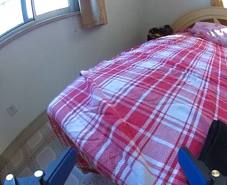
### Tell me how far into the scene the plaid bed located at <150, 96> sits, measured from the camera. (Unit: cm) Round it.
The depth is 26 cm.

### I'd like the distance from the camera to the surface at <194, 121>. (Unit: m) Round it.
I'd estimate 0.19 m.

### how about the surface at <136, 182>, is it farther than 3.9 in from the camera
yes

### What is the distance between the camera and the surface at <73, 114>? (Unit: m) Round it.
The depth is 0.27 m.

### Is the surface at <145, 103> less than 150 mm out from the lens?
no

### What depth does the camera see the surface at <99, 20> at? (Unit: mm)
That's 1012 mm.

